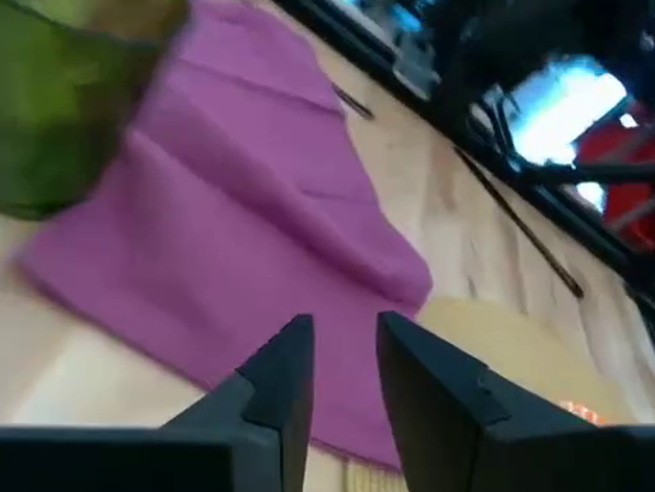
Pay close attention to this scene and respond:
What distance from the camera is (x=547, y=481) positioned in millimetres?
43

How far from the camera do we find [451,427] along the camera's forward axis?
63 millimetres

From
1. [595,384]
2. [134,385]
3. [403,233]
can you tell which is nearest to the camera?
[134,385]

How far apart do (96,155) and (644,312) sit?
68.9 centimetres

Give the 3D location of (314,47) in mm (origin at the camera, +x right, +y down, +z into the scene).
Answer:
(-14, -207, 478)

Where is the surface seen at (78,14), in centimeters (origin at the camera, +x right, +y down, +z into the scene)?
(-9.8, -9.1, 17.5)

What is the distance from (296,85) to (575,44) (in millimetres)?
268

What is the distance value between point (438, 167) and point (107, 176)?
35.3 centimetres

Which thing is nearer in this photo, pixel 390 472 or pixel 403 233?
pixel 390 472

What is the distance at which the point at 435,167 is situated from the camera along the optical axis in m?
0.489

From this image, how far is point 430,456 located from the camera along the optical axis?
0.230ft

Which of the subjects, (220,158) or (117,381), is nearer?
(117,381)

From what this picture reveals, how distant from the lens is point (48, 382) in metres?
0.172

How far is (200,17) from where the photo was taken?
0.372 m

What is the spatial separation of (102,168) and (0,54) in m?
0.071

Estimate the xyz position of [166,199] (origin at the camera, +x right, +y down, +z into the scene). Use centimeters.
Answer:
(-9.0, -2.6, 25.0)

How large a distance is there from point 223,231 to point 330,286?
76 millimetres

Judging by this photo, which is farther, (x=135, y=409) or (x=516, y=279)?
(x=516, y=279)

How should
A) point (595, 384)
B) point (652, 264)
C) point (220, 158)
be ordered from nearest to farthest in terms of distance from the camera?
1. point (220, 158)
2. point (595, 384)
3. point (652, 264)

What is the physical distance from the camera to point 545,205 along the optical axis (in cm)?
59.4

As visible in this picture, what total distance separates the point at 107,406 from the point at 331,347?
12.4 cm

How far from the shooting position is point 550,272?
20.09 inches

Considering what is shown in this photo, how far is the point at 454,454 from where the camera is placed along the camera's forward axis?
62 mm
